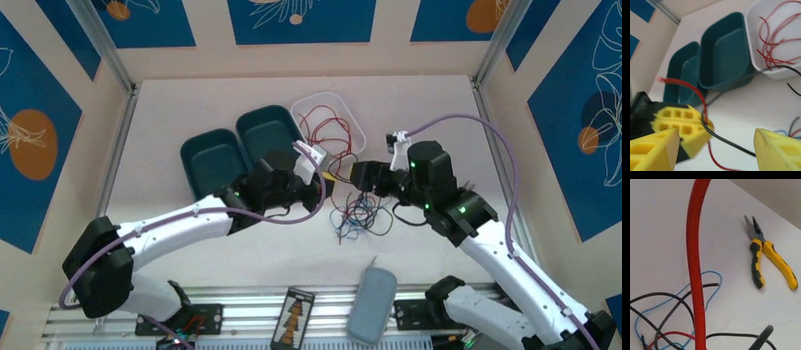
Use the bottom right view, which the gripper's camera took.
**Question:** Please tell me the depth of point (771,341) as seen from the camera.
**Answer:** 14.2in

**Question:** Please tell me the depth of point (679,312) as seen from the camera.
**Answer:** 13.3in

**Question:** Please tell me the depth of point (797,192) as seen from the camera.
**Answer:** 23.7in

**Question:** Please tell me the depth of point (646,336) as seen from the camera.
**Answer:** 11.8in

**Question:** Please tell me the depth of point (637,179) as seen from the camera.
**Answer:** 19.0in

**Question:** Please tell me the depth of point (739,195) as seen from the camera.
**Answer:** 22.4in

